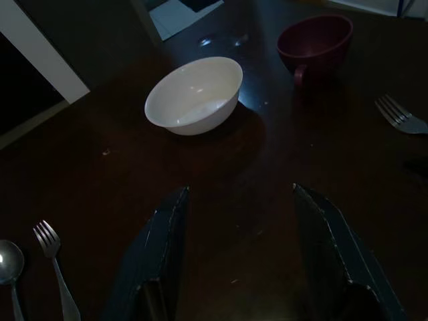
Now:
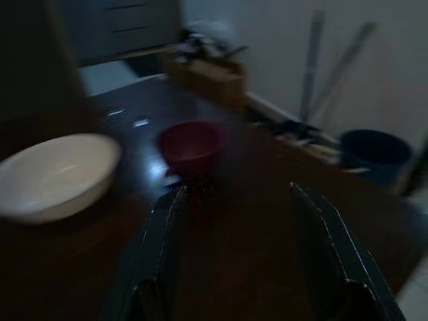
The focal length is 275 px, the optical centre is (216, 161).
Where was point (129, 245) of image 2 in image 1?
on the gripper
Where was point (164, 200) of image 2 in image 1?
on the gripper
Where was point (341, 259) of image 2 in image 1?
on the gripper
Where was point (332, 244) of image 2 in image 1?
on the gripper
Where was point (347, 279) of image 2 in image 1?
on the gripper
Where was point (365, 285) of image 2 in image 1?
on the gripper
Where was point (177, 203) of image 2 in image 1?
on the gripper
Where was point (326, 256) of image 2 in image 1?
on the gripper
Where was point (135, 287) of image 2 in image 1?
on the gripper
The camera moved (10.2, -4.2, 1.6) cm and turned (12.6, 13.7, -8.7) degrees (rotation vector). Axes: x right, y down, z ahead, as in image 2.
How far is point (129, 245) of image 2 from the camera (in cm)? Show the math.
Match in image 1: it moves with the camera, so can't triangulate
Depth ~ 7.6 cm
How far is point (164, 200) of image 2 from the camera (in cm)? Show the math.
Match in image 1: it moves with the camera, so can't triangulate
Depth ~ 9.3 cm
